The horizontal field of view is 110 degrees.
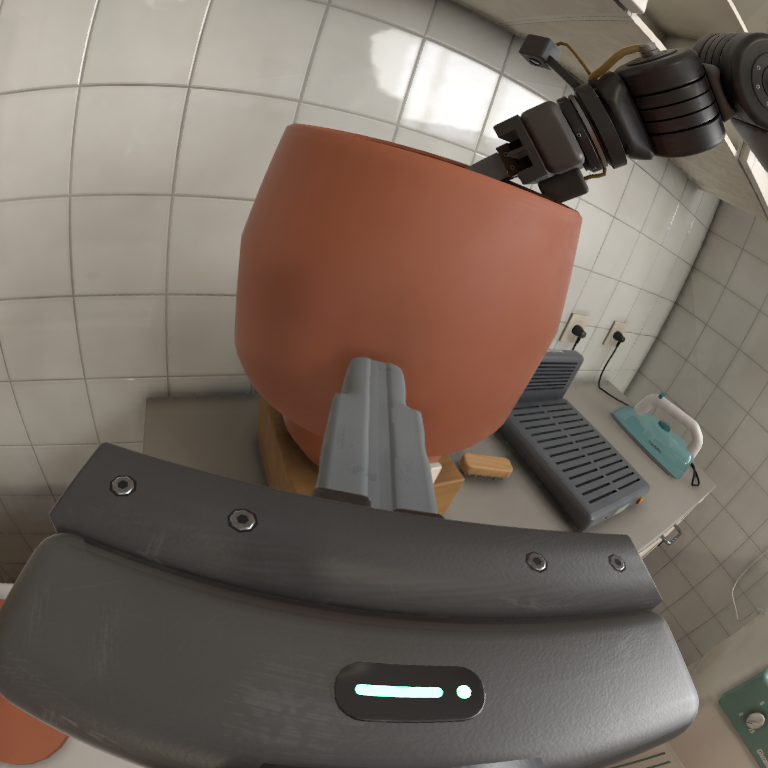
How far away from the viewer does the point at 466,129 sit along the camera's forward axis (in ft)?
1.786

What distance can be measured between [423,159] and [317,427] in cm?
14.3

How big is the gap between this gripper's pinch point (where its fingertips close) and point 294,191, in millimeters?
98

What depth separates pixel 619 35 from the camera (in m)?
0.306

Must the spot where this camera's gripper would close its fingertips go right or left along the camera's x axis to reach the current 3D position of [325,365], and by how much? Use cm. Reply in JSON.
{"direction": "left", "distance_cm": 2.3}

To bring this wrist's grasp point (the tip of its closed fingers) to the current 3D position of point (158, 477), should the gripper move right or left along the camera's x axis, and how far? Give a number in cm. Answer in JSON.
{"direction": "left", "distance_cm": 3.2}

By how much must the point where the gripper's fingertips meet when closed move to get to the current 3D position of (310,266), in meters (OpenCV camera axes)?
(-0.028, -0.052, 0.017)

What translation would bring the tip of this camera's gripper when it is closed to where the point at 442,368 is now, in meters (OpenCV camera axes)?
(0.032, -0.007, 0.030)

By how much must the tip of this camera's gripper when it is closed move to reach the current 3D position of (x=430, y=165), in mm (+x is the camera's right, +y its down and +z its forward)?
(23, -87, -9)

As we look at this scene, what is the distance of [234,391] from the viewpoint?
0.679 m

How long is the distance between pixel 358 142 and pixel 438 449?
16.3 cm

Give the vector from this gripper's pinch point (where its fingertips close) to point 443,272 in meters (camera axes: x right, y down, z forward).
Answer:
(0.030, -0.046, 0.008)

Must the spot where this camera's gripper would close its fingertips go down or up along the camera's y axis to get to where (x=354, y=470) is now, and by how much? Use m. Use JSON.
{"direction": "down", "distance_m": 0.020}

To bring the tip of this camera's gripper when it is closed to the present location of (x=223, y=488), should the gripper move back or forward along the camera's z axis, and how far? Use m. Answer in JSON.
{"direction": "back", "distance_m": 0.093}

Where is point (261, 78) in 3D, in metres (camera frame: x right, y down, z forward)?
(-0.158, -0.394, 0.394)

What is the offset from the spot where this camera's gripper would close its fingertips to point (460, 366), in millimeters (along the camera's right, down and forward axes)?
(41, -8, 32)

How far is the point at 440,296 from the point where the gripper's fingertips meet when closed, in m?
0.048

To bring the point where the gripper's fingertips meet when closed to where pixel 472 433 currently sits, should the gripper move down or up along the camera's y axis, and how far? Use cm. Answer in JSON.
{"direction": "down", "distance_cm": 2.9}

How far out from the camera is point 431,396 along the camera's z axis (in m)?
0.193

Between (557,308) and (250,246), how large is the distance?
16.9 centimetres
